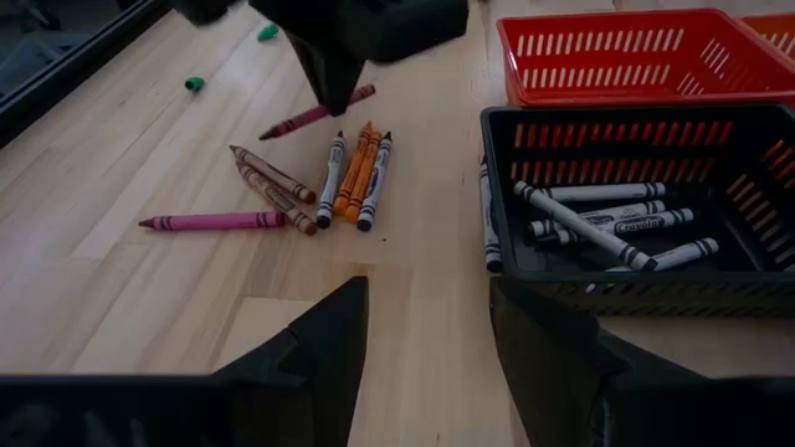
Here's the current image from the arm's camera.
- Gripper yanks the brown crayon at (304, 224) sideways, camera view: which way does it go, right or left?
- Right
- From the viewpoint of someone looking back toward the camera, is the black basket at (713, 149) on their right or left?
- Left
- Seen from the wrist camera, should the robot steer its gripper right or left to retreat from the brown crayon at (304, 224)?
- Right
